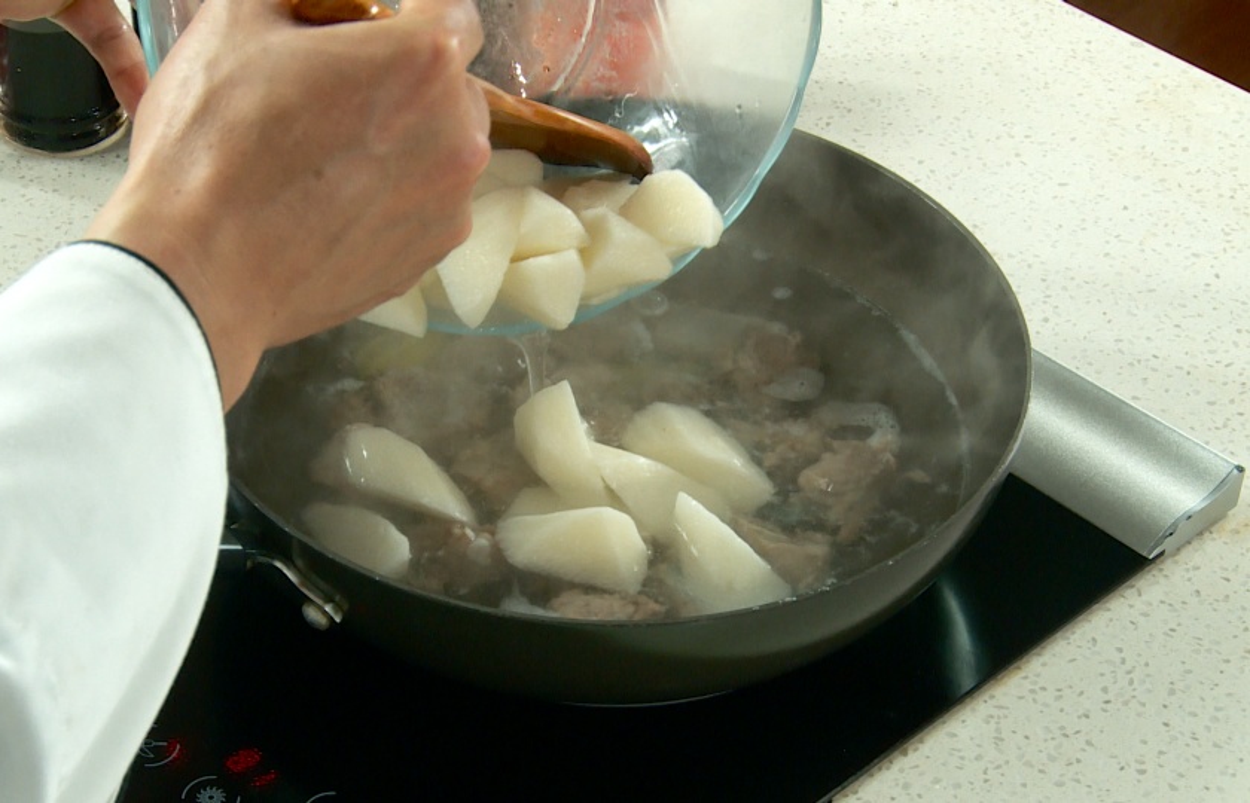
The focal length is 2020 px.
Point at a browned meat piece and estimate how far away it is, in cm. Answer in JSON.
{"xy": [604, 605], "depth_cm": 68.8}
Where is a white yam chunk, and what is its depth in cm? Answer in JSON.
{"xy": [390, 472], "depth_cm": 73.3}
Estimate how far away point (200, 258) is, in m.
0.534
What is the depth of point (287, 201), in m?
0.559
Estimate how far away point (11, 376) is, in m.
0.502
